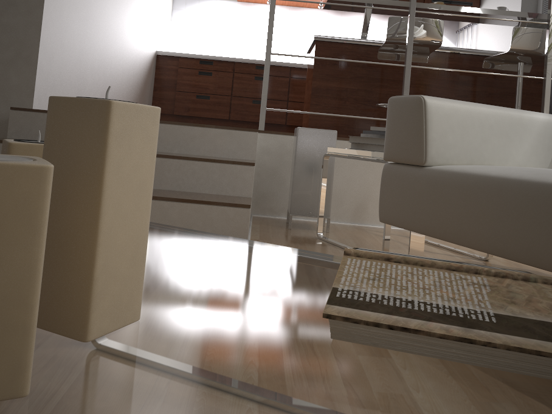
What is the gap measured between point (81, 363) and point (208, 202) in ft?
5.60

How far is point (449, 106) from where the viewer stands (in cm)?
153

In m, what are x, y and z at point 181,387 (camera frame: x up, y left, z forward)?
(-0.11, 0.06, 0.36)

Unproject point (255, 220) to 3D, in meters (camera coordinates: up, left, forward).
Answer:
(-0.06, 0.10, 2.70)

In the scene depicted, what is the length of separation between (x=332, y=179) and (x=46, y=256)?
215 cm

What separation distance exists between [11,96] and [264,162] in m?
1.39

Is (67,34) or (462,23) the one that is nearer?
(67,34)

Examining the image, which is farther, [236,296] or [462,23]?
[462,23]

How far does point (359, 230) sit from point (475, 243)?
54.3 inches

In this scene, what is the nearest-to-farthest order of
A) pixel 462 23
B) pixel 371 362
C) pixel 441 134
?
1. pixel 371 362
2. pixel 441 134
3. pixel 462 23

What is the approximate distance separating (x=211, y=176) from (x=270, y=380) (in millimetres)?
1965

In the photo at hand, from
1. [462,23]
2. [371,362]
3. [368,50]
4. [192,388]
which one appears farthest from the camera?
[462,23]

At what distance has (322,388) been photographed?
386mm

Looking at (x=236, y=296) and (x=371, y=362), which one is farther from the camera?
(x=236, y=296)

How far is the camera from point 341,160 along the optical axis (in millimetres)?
2825

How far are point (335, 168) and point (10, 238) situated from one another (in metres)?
2.57

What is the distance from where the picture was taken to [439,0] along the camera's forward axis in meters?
5.61

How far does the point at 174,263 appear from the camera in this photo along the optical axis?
674 mm

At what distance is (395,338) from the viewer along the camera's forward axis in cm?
44

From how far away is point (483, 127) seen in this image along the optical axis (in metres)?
1.58

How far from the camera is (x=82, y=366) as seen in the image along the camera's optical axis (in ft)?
1.25

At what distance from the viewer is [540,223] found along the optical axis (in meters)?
1.17

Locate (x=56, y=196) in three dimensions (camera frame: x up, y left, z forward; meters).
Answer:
(0.01, 0.17, 0.42)
